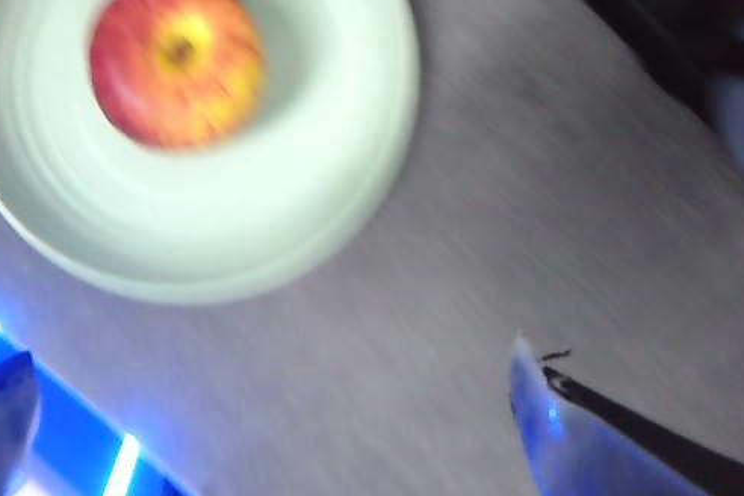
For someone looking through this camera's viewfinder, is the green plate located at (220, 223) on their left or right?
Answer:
Left.
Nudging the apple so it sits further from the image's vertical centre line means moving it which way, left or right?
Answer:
Left.
